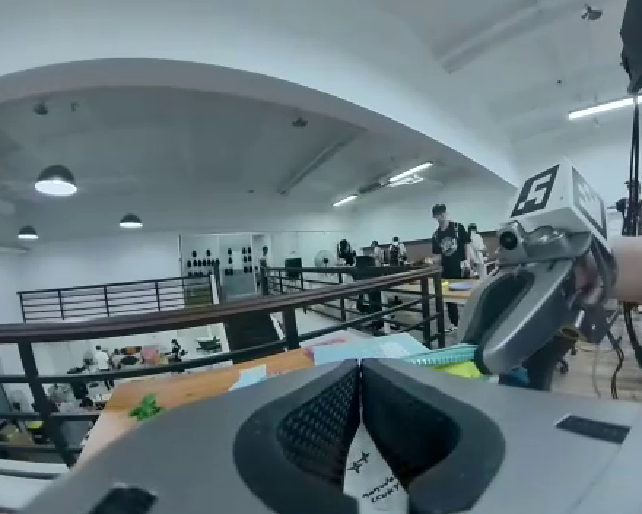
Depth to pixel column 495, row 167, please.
Approx. 2.37 m

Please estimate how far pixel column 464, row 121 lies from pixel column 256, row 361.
Approx. 3.04 m

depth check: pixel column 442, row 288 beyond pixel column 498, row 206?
No

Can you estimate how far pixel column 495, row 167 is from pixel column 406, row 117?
Approx. 1.99 m

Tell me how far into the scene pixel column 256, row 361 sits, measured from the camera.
Approx. 0.86 m

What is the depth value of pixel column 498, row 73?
Approx. 1.80 m

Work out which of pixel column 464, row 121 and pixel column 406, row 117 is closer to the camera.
Pixel column 406, row 117

